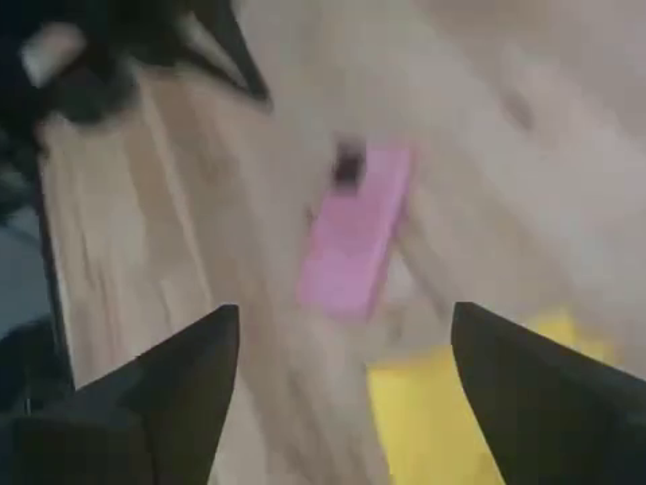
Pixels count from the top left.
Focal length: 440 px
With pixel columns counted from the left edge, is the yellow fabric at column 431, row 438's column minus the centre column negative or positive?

positive

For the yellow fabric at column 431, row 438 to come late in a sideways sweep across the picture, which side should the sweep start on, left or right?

left

